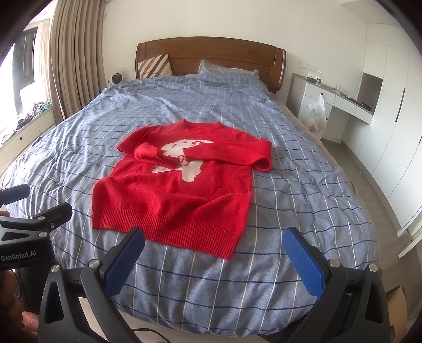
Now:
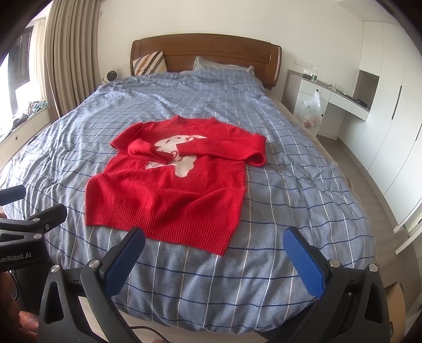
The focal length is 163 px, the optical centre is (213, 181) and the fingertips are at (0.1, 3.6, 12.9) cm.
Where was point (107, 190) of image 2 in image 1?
[114, 194]
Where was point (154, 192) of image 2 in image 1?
[161, 196]
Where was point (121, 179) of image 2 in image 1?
[128, 183]
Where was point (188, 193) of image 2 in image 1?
[196, 198]
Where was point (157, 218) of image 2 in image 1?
[164, 222]
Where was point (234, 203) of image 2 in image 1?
[241, 208]
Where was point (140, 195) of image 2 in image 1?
[148, 200]
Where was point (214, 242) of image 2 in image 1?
[221, 247]
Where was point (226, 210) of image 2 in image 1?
[233, 216]
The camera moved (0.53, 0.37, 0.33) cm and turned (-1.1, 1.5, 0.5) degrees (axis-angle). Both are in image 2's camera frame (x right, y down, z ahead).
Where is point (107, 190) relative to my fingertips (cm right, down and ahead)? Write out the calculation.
In image 1: (114, 194)
Lens distortion: too large to triangulate
Depth by eye ~ 26.6 cm
Right of the camera ~ -20.4 cm
Down from the camera ~ 1.8 cm
Offset = (right, down, depth) - fingertips = (-20.4, 1.8, 26.6) - (0.1, 3.6, 12.9) = (-20.5, -1.8, 13.7) cm
Would closing now pinch that exact spot? no
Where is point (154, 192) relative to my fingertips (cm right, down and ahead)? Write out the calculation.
In image 1: (161, 196)
Lens distortion: small
Corrected for the turn = (161, 196) rotated by (1.1, -1.5, -0.5) degrees = (156, 193)
Shift in x = 156 - 154 = 2 px, too small to triangulate
Depth by eye ~ 26.9 cm
Right of the camera ~ -10.2 cm
Down from the camera ~ 1.9 cm
Offset = (right, down, depth) - fingertips = (-10.2, 1.9, 26.9) - (0.1, 3.6, 12.9) = (-10.3, -1.7, 14.0) cm
Would closing now pinch that exact spot? no
